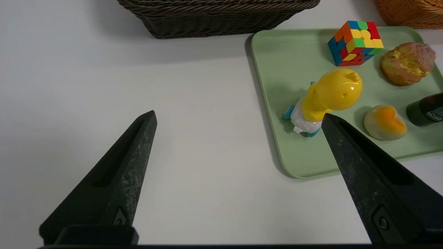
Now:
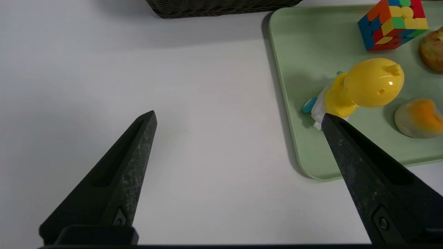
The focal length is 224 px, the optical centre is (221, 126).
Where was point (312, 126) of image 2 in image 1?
[292, 131]
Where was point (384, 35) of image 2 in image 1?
[349, 53]
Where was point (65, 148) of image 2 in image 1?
[66, 154]
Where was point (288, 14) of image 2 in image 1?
[268, 36]
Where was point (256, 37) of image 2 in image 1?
[240, 55]
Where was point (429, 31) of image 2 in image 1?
[386, 50]
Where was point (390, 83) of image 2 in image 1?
[352, 88]
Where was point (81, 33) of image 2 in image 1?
[83, 51]
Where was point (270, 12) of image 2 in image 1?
[251, 34]
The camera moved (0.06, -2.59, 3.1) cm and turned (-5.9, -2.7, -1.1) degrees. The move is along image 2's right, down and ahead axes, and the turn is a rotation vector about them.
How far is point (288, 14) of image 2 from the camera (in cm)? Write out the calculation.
Same point in image 1: (268, 36)
Lens distortion: small
Without the rotation = (268, 36) rotated by (5.9, 2.7, 1.1) degrees = (284, 8)
Parallax in y = 8 - 14 = -6 px, too small to triangulate
Depth ≈ 35.7 cm
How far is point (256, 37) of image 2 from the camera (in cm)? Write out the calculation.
Same point in image 1: (240, 55)
Lens distortion: small
Without the rotation = (240, 55) rotated by (5.9, 2.7, 1.1) degrees = (253, 29)
Parallax in y = 29 - 37 = -8 px, too small to triangulate
Depth ≈ 34.6 cm
